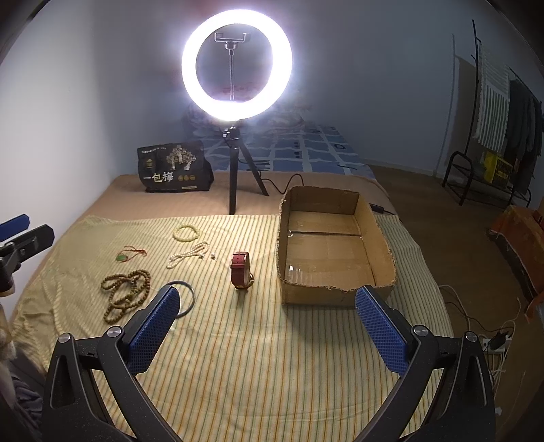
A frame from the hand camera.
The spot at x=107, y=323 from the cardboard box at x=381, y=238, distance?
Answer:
about 19.0 inches
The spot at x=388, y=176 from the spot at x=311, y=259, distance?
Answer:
about 58.9 inches
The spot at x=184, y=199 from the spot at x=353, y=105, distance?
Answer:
about 58.9 inches
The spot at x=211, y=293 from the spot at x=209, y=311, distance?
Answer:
about 1.3 inches
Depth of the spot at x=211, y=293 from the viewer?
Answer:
about 12.0 inches
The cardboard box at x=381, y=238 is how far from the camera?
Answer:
about 12.4 inches
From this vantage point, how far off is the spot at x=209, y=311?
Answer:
about 11.0 inches
